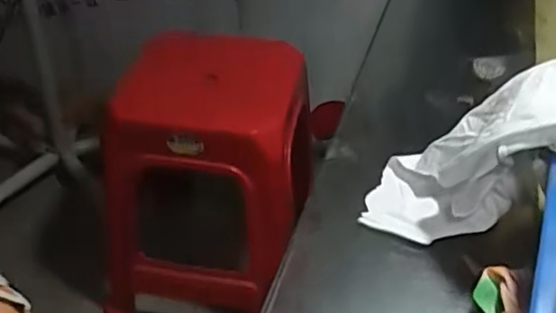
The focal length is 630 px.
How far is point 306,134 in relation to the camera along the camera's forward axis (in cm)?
129.0

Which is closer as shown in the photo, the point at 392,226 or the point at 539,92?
the point at 539,92

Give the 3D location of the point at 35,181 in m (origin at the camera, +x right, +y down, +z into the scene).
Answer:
(-0.644, 0.068, 1.680)

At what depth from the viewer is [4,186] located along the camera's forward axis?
5.542 feet

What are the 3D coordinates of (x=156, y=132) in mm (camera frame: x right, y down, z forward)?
(-204, -41, 1061)

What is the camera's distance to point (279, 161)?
1.042 m

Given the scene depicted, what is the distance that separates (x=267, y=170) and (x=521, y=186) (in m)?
0.649

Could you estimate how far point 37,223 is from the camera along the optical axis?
1.755 meters

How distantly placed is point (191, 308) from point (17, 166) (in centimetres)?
78.7

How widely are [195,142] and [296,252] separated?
61.6 cm

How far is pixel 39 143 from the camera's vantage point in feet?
5.725

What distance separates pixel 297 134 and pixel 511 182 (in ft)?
2.923

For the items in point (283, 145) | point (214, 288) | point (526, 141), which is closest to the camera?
point (526, 141)

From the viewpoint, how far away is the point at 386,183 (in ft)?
1.509

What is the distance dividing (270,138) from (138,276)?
412 mm

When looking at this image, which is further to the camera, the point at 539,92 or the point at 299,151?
the point at 299,151

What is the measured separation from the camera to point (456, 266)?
39.5 cm

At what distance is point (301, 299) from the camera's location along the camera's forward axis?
0.389m

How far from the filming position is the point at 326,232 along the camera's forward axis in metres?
0.430

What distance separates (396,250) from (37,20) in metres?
1.547

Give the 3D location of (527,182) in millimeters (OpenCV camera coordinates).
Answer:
(174, 18, 439)

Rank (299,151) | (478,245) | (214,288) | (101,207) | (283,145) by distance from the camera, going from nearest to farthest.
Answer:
(478,245), (283,145), (214,288), (299,151), (101,207)

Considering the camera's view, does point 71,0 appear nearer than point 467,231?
No
